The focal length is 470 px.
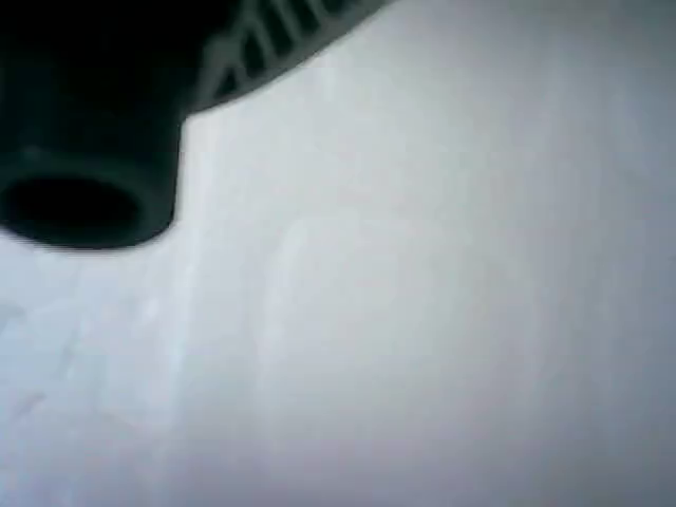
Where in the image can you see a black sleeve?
(85,180)

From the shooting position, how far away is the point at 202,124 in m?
0.203
